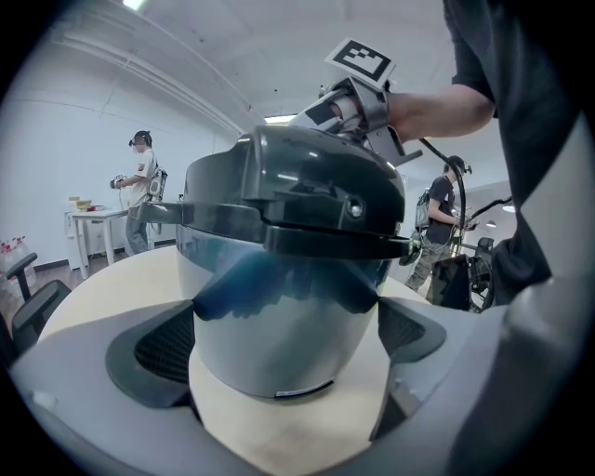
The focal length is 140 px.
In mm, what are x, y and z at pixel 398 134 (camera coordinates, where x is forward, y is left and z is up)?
(124, -126, 124)

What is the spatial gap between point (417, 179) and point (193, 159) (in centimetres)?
563.1

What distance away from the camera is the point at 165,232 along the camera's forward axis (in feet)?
7.24

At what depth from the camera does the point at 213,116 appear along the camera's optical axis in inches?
85.48

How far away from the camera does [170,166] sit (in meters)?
2.02

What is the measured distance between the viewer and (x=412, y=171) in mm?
2942

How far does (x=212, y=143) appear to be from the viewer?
2.80m

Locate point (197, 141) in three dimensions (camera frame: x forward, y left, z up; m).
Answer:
(2.401, 2.147, 2.109)

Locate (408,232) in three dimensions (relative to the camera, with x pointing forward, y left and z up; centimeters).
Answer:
(344.4, -336.3, 9.7)

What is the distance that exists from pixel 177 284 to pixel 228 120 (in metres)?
3.60

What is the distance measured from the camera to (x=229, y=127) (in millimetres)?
2686

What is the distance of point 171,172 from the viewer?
2.07 metres

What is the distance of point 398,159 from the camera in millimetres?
136

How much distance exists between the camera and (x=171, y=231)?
7.690 feet
